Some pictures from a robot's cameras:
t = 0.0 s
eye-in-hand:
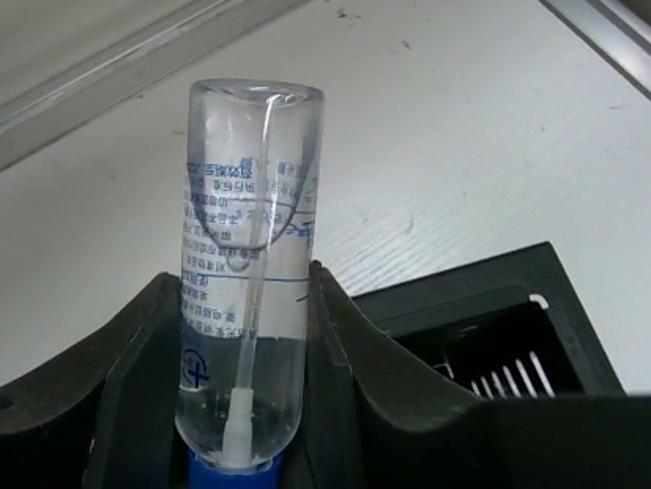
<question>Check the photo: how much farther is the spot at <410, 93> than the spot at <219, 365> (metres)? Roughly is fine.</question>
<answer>0.24 meters.</answer>
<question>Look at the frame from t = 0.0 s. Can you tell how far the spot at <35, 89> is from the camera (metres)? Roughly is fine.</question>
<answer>0.36 meters.</answer>
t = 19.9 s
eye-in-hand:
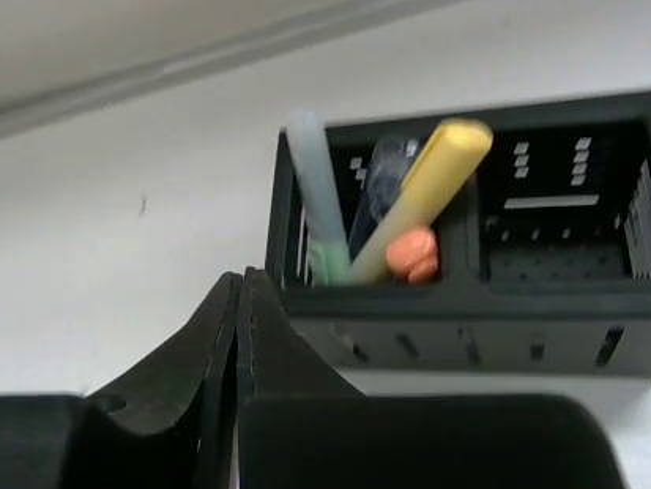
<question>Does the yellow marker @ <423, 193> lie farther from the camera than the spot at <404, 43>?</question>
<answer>No.</answer>
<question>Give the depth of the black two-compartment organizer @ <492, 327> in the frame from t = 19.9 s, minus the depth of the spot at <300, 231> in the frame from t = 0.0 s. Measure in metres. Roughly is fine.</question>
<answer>0.15 meters.</answer>
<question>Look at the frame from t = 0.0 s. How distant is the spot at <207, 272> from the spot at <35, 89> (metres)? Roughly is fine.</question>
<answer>0.29 meters.</answer>
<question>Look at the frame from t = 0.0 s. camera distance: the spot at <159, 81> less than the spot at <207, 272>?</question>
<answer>No.</answer>
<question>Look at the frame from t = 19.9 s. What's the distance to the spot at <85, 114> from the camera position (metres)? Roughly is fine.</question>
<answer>0.57 meters.</answer>
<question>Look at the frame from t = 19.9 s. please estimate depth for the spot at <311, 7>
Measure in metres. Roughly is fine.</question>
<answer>0.54 meters.</answer>
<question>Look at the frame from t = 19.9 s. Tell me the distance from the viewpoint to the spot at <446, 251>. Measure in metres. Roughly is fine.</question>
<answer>0.29 meters.</answer>
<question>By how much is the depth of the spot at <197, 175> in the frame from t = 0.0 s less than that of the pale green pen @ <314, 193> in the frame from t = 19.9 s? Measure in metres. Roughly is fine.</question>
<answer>0.19 meters.</answer>
